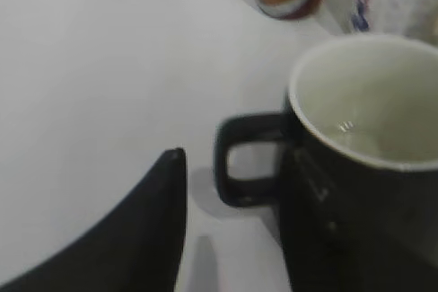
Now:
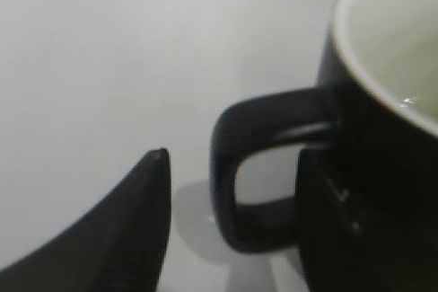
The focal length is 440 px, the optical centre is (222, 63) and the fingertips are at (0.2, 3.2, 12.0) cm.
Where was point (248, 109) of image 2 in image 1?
[237, 123]
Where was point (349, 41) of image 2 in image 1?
[295, 93]
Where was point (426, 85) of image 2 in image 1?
[362, 116]
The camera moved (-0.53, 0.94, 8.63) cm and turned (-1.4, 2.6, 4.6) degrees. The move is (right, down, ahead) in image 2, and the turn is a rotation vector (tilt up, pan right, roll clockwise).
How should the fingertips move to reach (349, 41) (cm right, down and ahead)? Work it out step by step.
In image 1: (295, 93)
Lens distortion: small
Without the rotation = (295, 93) rotated by (1.4, -2.6, -4.6) degrees = (276, 77)
Shift in x = 276 − 349 = -73 px
Pixels from centre = 276 − 222 = 54 px
Depth = (focal length × move right − pixels from centre × move ahead) ÷ shift = (440 × (-0.53) − 54 × 8.63) ÷ (-73) = (-233.2 − 466.02) ÷ (-73) = -699.22 ÷ (-73) = 9.6 cm
Right of the camera = (x − centre x) × depth ÷ focal length = (349 − 222) × 9.6 ÷ 440 = 2.8 cm
Down from the camera = (y − centre y) × depth ÷ focal length = (41 − 63) × 9.6 ÷ 440 = -0.5 cm
Offset = (right, down, depth) − fingertips = (2.8, -0.5, 9.6) − (0.2, 3.2, 12.0) = (2.6, -3.7, -2.4) cm
Between the fingers? no
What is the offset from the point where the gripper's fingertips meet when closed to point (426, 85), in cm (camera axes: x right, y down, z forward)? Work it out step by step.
In image 1: (362, 116)
Lens distortion: small
Without the rotation = (362, 116) rotated by (1.4, -2.6, -4.6) degrees = (343, 94)
Shift in x = 343 − 426 = -83 px
Pixels from centre = 343 − 222 = 121 px
Depth = (focal length × move right − pixels from centre × move ahead) ÷ shift = (440 × (-0.53) − 121 × 8.63) ÷ (-83) = (-233.2 − 1044.23) ÷ (-83) = -1277.43 ÷ (-83) = 15.4 cm
Right of the camera = (x − centre x) × depth ÷ focal length = (426 − 222) × 15.4 ÷ 440 = 7.1 cm
Down from the camera = (y − centre y) × depth ÷ focal length = (85 − 63) × 15.4 ÷ 440 = 0.8 cm
Offset = (right, down, depth) − fingertips = (7.1, 0.8, 15.4) − (0.2, 3.2, 12.0) = (6.9, -2.4, 3.4) cm
Between the fingers? no
